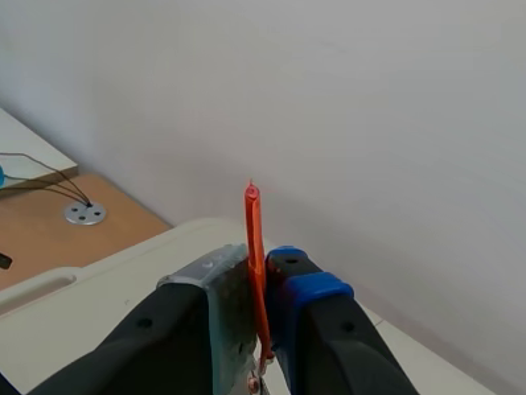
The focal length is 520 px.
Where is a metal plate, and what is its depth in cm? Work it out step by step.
Location: (82, 215)
Edge pixels: (65, 214), (105, 214)
Size in the image = 105 - 65 = 40 px
Physical size ≈ 7.1 cm
Depth = focal length * physical size / size in the image = 520 * 7.1 / 40 = 92.3 cm
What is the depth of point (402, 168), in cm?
66.2
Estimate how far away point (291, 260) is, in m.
0.12
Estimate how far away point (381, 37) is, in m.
0.61
